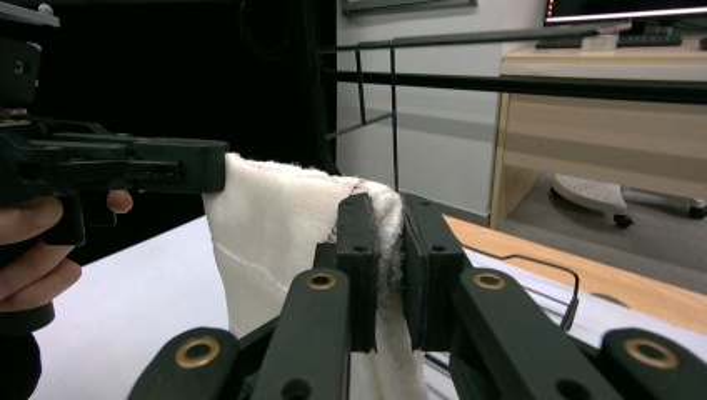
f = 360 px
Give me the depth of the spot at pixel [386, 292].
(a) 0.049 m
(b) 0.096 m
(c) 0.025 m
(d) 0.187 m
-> (b)
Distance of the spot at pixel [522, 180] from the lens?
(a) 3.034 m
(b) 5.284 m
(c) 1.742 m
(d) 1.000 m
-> (c)
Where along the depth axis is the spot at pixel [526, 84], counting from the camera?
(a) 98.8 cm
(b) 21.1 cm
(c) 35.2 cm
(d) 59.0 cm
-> (a)
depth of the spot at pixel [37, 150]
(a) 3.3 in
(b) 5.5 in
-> (b)
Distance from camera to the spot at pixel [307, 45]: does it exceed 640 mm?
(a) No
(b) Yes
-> (b)
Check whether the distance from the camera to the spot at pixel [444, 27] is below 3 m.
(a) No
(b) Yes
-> (b)
